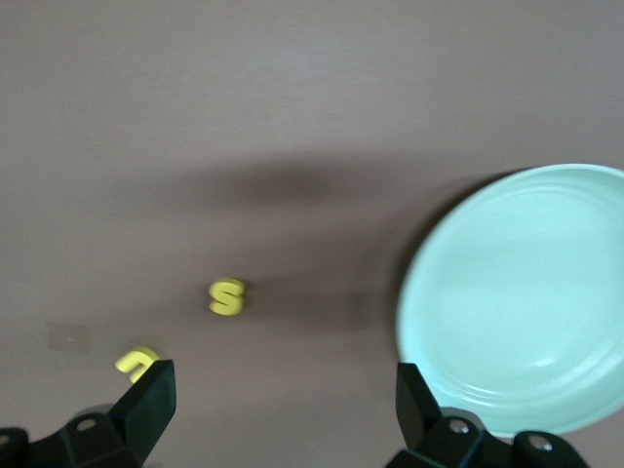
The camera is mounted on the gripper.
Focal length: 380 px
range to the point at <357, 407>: 11.5 in.
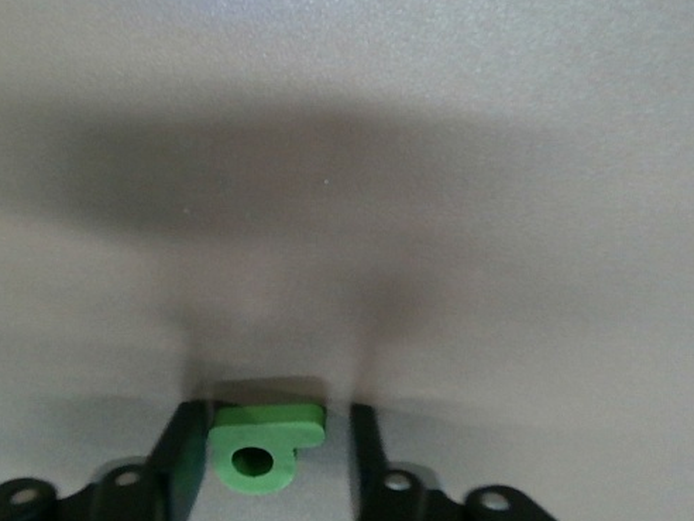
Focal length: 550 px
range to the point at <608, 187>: 5.3 in.
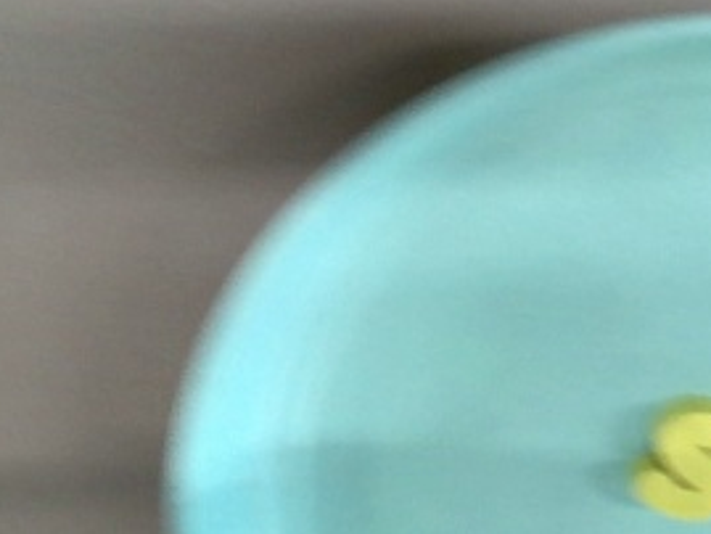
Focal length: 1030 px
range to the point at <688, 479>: 7.9 in.
